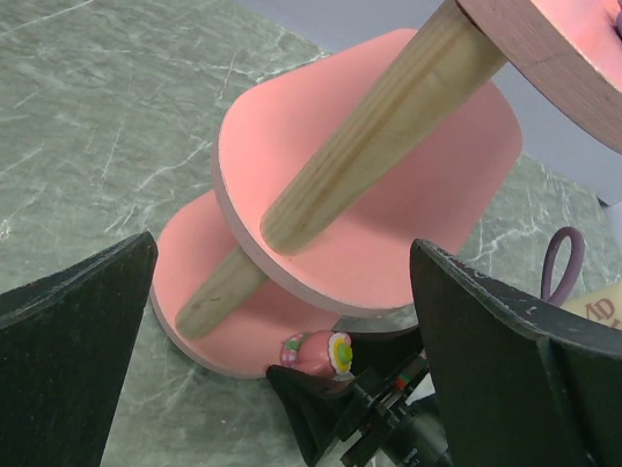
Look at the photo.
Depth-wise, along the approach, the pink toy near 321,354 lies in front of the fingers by 0.05 m.
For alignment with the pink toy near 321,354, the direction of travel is right.
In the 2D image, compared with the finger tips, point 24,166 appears higher.
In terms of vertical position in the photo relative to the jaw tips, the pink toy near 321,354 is further down.
